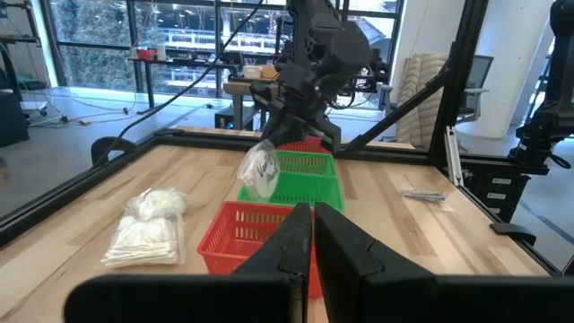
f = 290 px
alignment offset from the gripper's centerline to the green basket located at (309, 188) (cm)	2.5 to the right, 15.8 down
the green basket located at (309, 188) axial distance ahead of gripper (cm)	36.6
